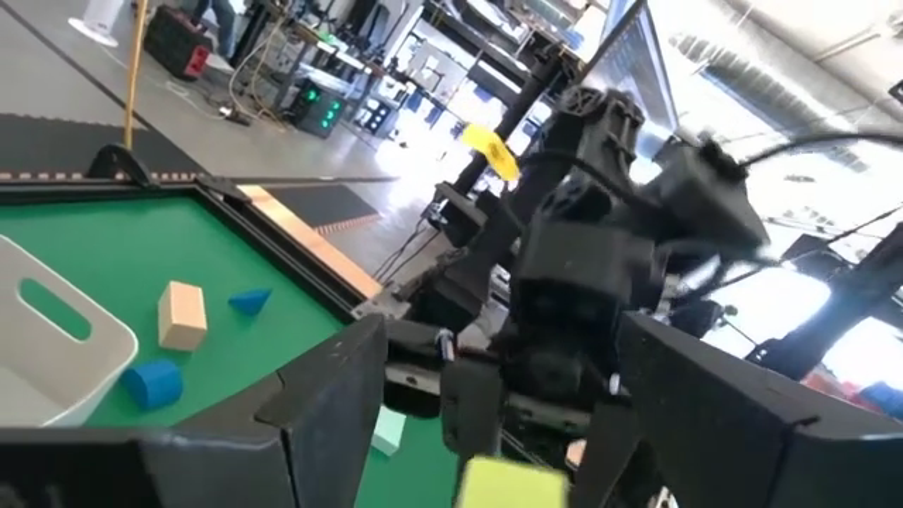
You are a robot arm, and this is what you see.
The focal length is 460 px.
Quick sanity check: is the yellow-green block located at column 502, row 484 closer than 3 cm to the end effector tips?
no

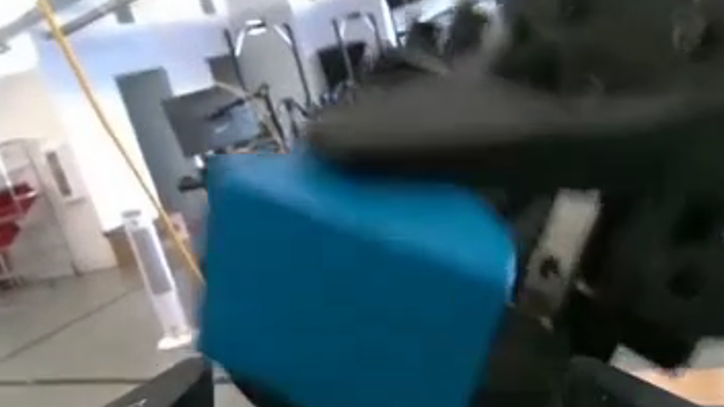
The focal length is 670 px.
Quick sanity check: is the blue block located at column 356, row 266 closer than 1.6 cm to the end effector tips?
no

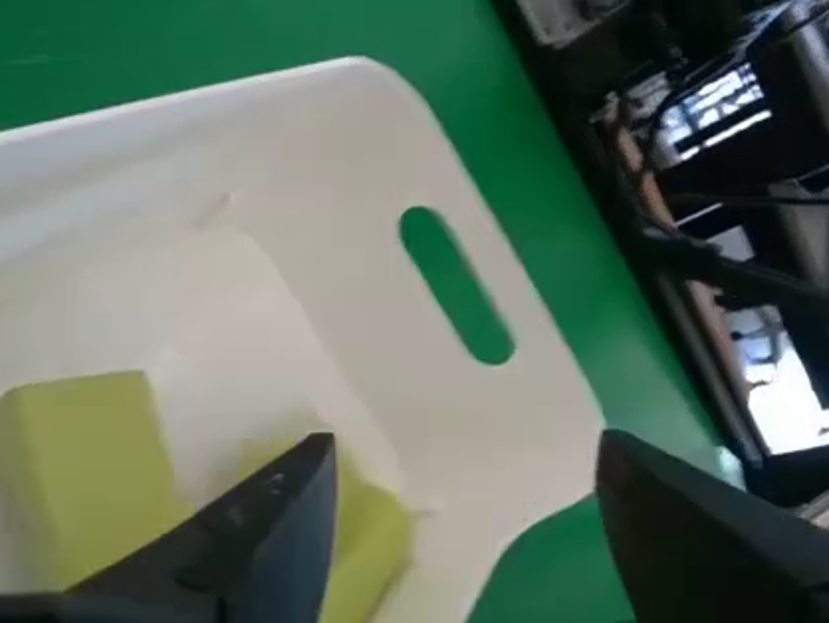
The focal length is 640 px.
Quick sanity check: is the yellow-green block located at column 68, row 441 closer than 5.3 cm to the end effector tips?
no

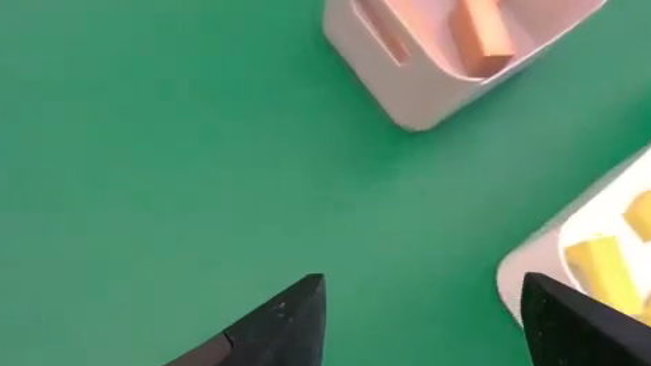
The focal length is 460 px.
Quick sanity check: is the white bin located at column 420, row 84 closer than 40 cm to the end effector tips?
yes

